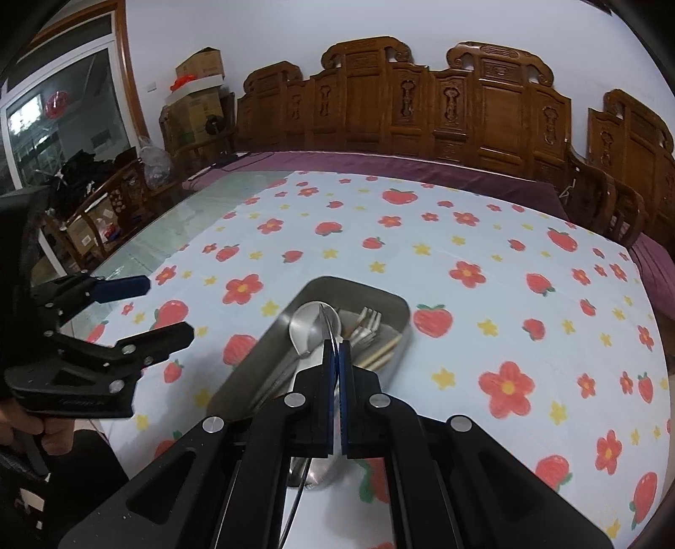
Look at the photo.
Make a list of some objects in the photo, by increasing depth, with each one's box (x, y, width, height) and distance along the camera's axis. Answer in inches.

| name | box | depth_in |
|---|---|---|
| gray metal tray | [207, 277, 203, 144] | 8.8 |
| wooden chopsticks | [356, 334, 46, 37] | 10.5 |
| silver spoon | [252, 301, 89, 110] | 11.0 |
| silver fork | [347, 307, 34, 52] | 11.4 |
| cardboard box | [168, 87, 55, 60] | 53.2 |
| clear plastic bag | [139, 136, 33, 53] | 54.3 |

